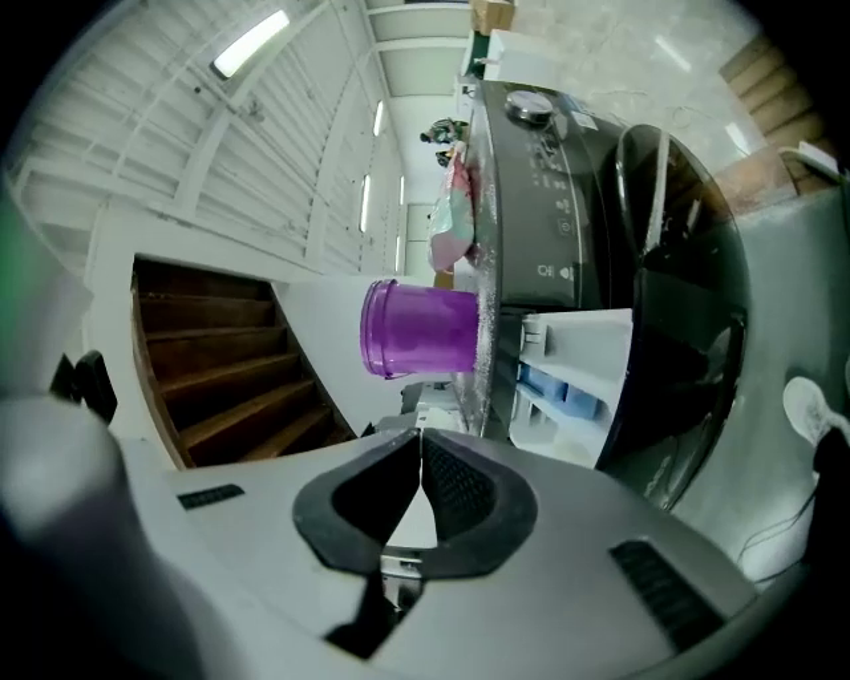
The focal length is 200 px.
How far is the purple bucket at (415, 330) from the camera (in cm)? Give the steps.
True size ≈ 13.0 cm
Edge pixels: (419, 287), (419, 372)
Apparent size = 372 - 287 = 85 px
Distance from the camera = focal length × true size / apparent size = 200 × 13.0 / 85 = 30.6 cm
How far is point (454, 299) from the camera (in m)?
0.293
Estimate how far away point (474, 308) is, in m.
0.285
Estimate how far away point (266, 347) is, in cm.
135.7
